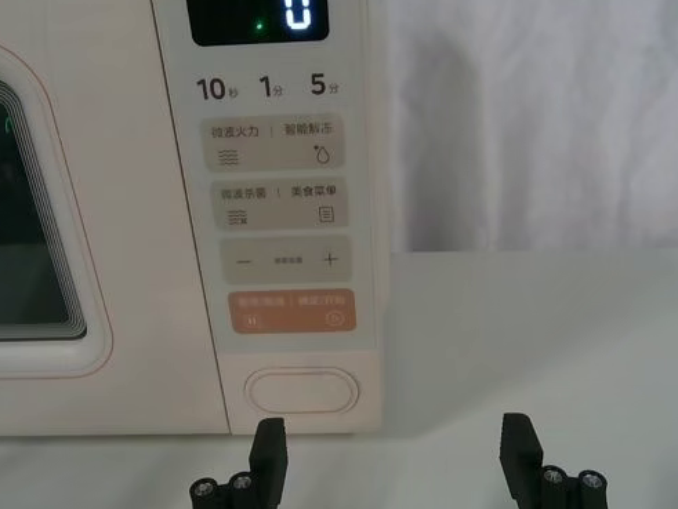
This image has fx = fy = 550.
distance camera pixel (x=425, y=80)
Use inches. Use a full sentence.

The camera's distance to pixel (x=425, y=80) comes out to 20.8 inches.

Between pixel (x=372, y=58) and pixel (x=464, y=18), what's closest to the camera? Use a full sentence.

Weighing pixel (x=372, y=58) against pixel (x=464, y=18) for camera distance, the nearer is pixel (x=372, y=58).

Say which is nearer to the lens: pixel (x=109, y=174) or pixel (x=541, y=418). Use a full sentence.

Comparing pixel (x=109, y=174) with pixel (x=541, y=418), the nearer to the camera is pixel (x=109, y=174).

which is deeper pixel (x=631, y=410) or pixel (x=315, y=171)
Use a full sentence.

Out of pixel (x=631, y=410) and pixel (x=315, y=171), the one further from the camera is pixel (x=631, y=410).

Estimate the distance that separates pixel (x=315, y=171) and pixel (x=541, y=418). Use inches. Use a full sentence.

A string stretched from pixel (x=315, y=171) to pixel (x=541, y=418) would measure 7.7 inches.

Calculate the distance from pixel (x=372, y=58) to pixel (x=109, y=174). Use inches. Use a full sentence.

The distance from pixel (x=372, y=58) to pixel (x=109, y=174) is 4.8 inches.

Work out how far pixel (x=425, y=80) is from pixel (x=631, y=410). Use inches. Use a full sentence.

Between pixel (x=425, y=80) and pixel (x=631, y=410), the distance is 13.9 inches.

